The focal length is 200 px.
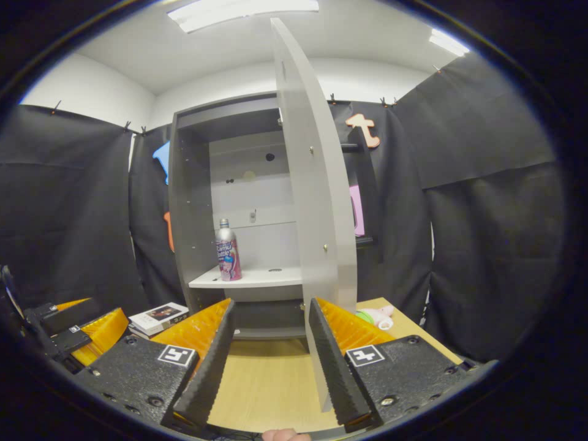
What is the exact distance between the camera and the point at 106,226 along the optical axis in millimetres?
722

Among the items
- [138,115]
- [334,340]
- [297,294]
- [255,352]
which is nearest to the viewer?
[334,340]

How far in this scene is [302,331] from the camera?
20.44 inches

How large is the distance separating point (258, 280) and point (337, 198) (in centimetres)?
49.2

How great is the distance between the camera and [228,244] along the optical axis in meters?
0.557

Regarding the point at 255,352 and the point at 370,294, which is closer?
the point at 255,352

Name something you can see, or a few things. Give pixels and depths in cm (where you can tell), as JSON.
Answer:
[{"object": "bottle", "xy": [228, 251], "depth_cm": 55.9}, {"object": "book", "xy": [159, 316]}]

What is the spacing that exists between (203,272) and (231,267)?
0.156 meters

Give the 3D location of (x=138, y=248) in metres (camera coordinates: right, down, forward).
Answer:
(-0.997, 0.206, 0.968)

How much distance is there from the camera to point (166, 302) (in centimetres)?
95.4

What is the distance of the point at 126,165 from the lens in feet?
2.901

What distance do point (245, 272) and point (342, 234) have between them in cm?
61.2

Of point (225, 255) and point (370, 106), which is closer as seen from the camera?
point (225, 255)

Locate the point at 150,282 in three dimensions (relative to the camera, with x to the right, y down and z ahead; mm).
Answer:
(-908, 455, 958)

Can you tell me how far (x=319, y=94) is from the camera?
0.437 ft

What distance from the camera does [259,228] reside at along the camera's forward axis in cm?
77.9

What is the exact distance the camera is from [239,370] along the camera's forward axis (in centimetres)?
40.7

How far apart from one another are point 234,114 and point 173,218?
43.5cm
